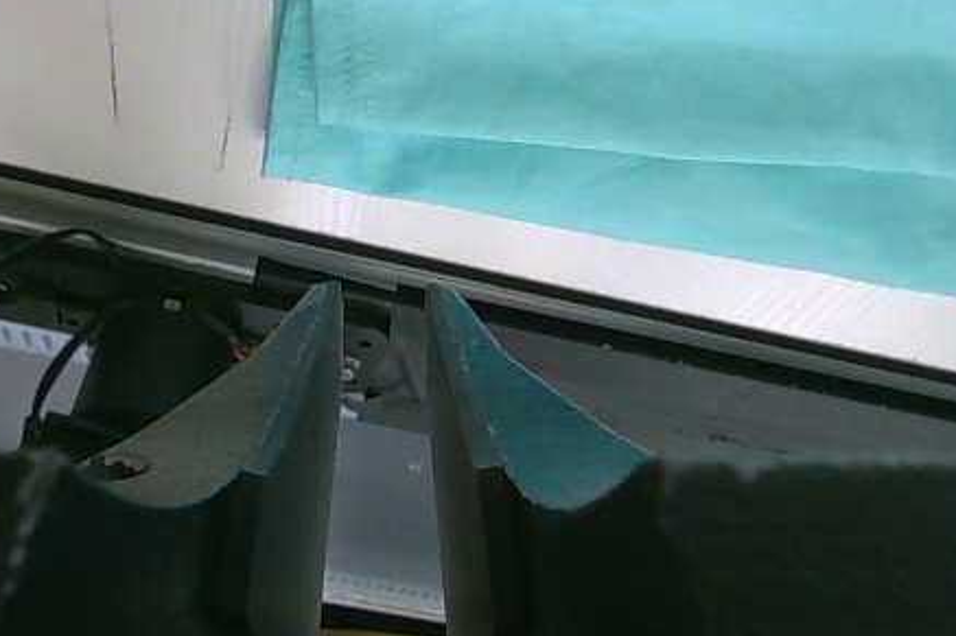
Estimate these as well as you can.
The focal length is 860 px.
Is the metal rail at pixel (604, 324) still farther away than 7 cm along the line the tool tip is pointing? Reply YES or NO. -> YES
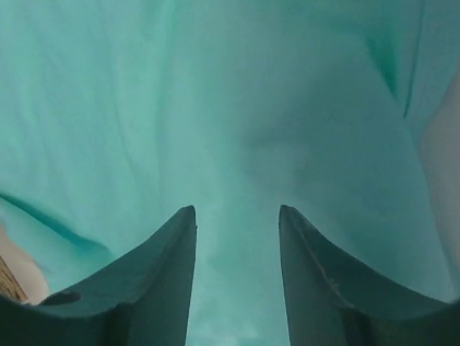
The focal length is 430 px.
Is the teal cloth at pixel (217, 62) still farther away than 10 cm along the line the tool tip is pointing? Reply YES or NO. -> NO
